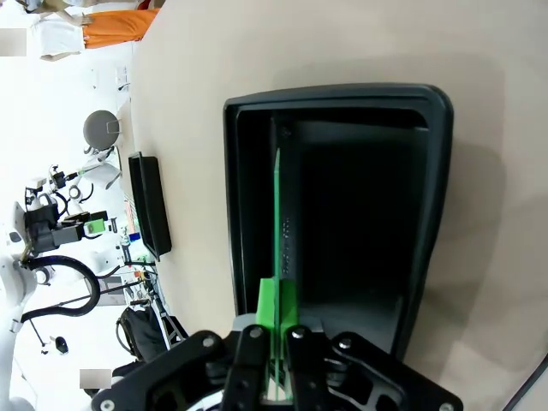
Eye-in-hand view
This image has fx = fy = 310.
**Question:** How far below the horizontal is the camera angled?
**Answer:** 32 deg

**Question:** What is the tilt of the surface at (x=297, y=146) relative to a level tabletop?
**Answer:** 2 deg

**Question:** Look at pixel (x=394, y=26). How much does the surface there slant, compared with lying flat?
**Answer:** 0 deg

